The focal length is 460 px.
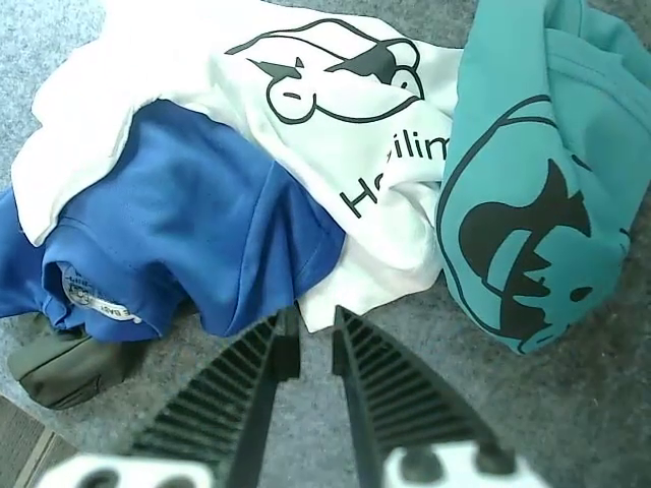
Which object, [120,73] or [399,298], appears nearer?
[120,73]

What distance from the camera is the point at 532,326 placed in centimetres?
21.5

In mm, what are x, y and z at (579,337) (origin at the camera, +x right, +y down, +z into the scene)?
(145, 52, 262)

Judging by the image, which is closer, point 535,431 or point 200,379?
point 200,379

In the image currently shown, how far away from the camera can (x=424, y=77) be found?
0.260 meters

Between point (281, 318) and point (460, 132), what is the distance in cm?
14.0

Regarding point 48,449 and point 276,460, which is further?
point 48,449

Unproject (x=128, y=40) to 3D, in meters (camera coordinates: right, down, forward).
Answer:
(-0.099, -0.104, 0.234)

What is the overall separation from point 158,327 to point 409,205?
145 millimetres

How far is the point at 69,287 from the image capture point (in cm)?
24.0

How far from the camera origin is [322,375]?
282 millimetres

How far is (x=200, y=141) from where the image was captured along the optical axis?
0.231 meters

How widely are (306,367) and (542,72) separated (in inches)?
7.93

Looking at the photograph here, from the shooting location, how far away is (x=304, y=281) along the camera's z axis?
10.50 inches

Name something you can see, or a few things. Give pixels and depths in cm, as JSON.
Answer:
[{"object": "blue shirt", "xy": [204, 225], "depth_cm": 23.4}]

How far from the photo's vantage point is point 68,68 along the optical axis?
9.50 inches

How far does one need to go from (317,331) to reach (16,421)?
1084 millimetres

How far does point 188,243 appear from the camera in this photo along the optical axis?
8.86 inches
